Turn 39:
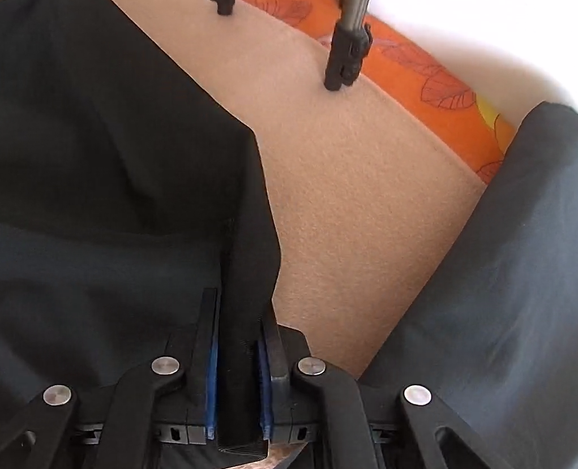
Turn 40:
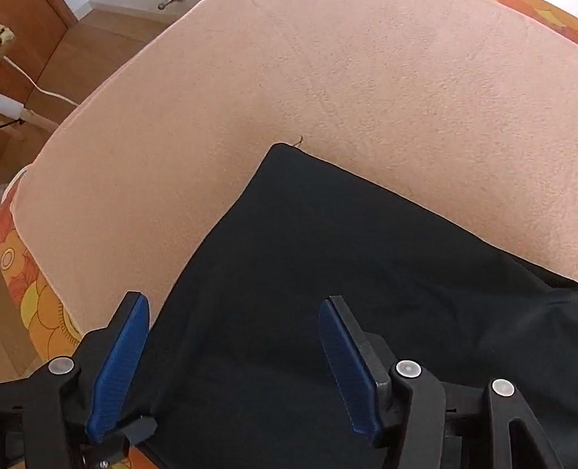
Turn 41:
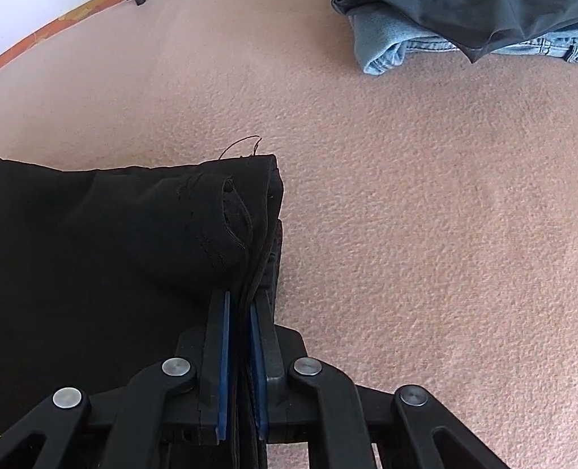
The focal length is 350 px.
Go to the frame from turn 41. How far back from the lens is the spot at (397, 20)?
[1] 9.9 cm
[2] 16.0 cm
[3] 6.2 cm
[2] 16.0 cm
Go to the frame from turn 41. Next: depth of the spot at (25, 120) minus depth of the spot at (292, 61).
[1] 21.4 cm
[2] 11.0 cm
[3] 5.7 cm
[3] 5.7 cm
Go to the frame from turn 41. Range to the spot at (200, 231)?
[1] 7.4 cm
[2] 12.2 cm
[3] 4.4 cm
[2] 12.2 cm
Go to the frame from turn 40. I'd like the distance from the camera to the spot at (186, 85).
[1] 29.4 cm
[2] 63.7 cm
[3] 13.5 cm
[1] 29.4 cm
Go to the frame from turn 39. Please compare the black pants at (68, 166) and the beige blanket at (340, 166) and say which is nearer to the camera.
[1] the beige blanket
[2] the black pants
[2] the black pants
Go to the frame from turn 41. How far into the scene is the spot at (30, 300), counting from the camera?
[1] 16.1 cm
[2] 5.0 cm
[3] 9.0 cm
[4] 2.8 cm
[1] 16.1 cm
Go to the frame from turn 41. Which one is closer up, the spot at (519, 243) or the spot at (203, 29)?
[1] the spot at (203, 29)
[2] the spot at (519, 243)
[2] the spot at (519, 243)
